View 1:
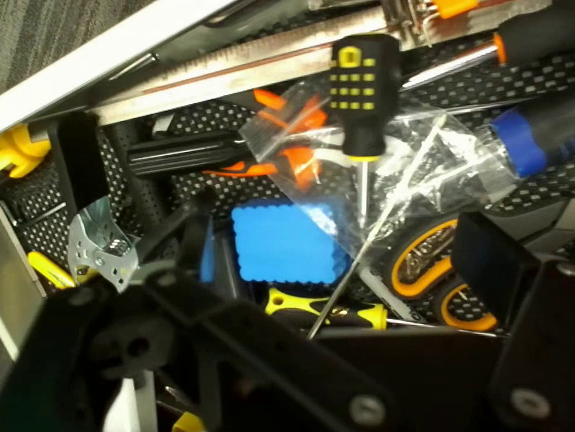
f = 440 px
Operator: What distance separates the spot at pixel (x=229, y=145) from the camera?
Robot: 244 millimeters.
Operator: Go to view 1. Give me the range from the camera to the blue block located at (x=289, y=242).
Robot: 248 millimeters.
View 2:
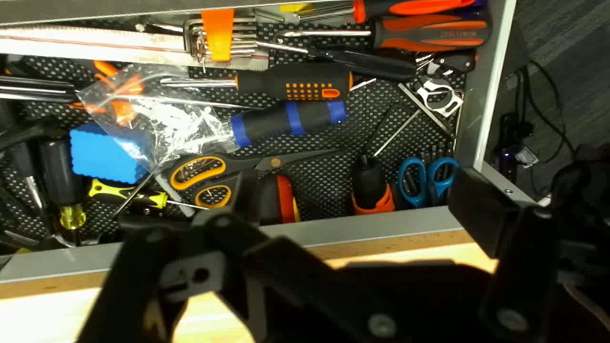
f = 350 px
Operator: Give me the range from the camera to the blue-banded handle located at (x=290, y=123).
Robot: 339 millimeters.
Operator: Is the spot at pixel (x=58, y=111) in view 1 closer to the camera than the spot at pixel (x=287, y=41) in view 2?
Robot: Yes.
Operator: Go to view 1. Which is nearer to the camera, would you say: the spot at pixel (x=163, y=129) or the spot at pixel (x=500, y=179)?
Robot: The spot at pixel (x=500, y=179).
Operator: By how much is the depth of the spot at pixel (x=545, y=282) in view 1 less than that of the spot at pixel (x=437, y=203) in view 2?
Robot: 307 millimeters.
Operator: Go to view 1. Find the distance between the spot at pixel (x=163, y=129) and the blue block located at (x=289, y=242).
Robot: 112 millimeters.
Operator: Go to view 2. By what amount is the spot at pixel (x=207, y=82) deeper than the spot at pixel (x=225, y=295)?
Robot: 206 millimeters.
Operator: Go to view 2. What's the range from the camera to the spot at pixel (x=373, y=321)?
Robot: 67 millimeters.
